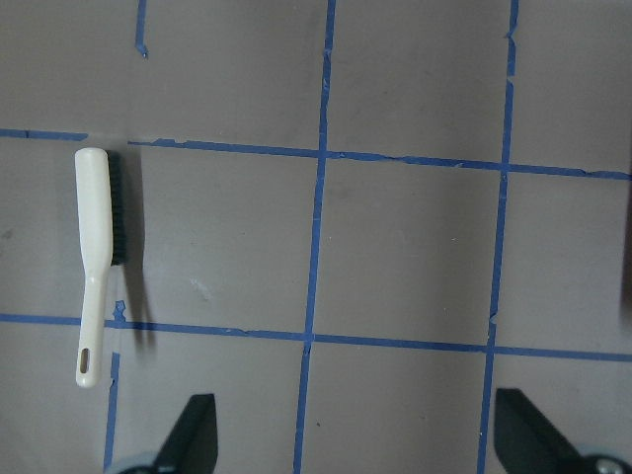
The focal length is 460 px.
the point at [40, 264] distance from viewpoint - 58.7cm
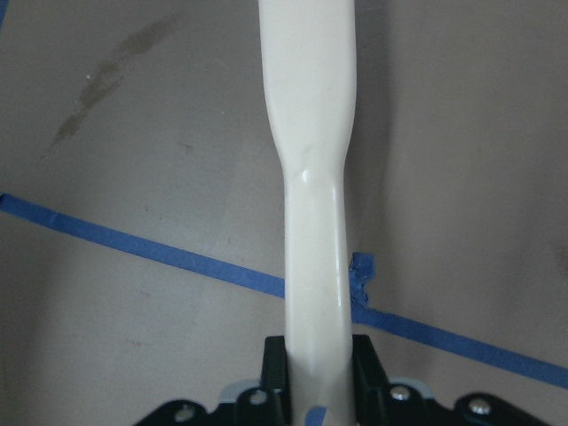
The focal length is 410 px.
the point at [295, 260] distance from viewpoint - 14.6cm
